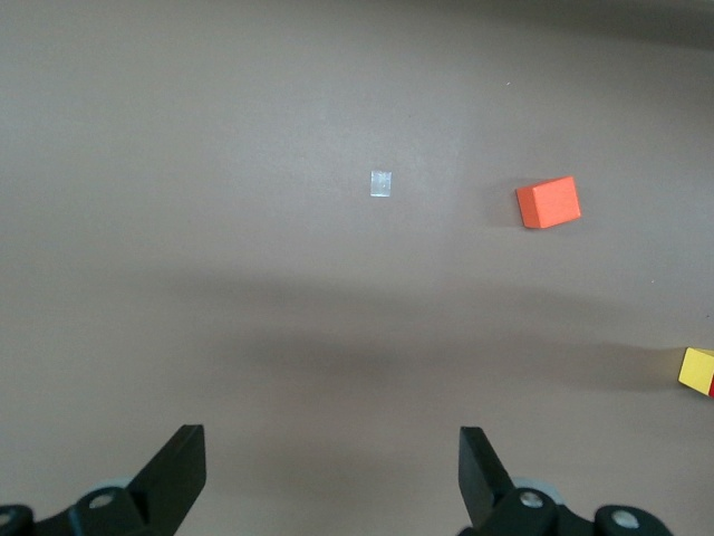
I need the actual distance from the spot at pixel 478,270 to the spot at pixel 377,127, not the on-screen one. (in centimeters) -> 21.6 centimetres.
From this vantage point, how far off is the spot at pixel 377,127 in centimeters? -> 51.6 centimetres.
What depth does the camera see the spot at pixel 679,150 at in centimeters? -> 53.9 centimetres.
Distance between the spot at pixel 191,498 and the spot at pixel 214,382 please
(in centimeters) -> 43.9 centimetres.
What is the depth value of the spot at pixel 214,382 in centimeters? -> 55.1 centimetres.
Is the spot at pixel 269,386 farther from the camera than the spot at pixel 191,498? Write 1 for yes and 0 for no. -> 1
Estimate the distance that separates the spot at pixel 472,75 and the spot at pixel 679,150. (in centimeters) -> 28.2 centimetres.
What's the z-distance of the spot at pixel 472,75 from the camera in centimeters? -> 51.3 centimetres.
